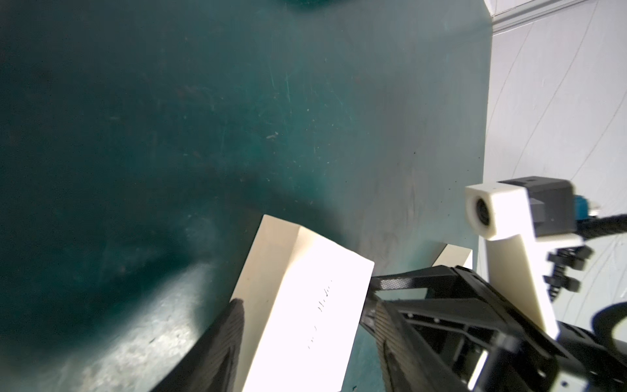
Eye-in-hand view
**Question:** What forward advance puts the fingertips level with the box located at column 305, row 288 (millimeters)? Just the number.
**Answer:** 15

